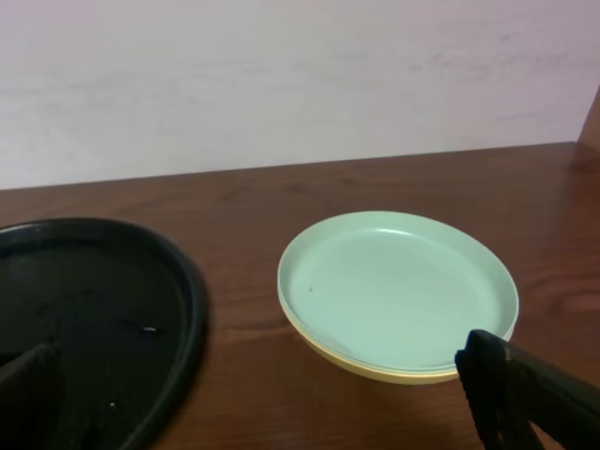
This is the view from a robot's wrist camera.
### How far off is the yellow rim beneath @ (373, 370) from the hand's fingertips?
About 8.0 in

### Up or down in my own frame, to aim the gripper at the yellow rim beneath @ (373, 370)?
Down

